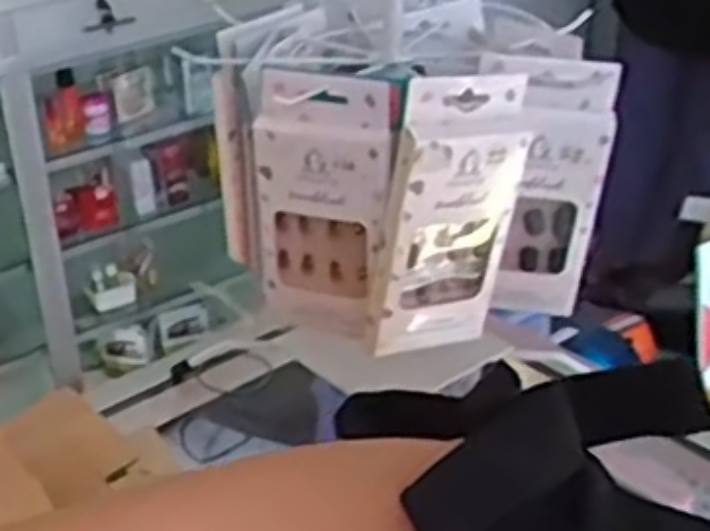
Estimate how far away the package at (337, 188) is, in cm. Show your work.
Opposite edges: (332, 73), (301, 323)
True size ≈ 12.7 cm
Size in pixels = sqrt((332 - 301)^2 + (323 - 73)^2) = 252 px
Focal length ≈ 1100 px
Depth = focal length * true size / size in pixels = 1100 * 12.7 / 252 = 55.4 cm
